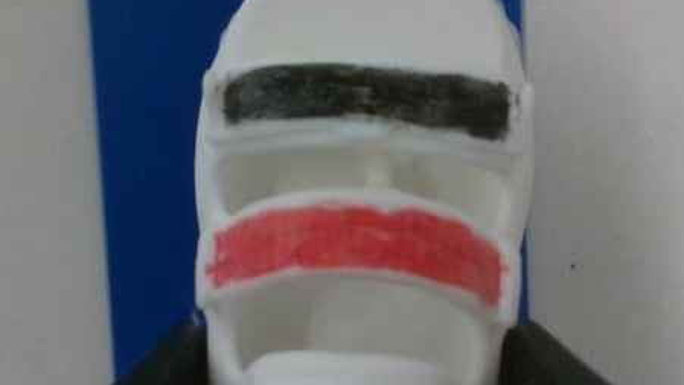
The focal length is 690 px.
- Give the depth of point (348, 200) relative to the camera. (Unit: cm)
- 8.6cm.
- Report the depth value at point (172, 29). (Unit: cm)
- 16.2cm.
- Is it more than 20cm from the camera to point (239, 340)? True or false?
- False.
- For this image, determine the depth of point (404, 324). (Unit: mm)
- 88mm.
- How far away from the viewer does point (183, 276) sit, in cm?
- 16.4cm.
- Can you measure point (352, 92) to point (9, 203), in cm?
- 10.6cm.
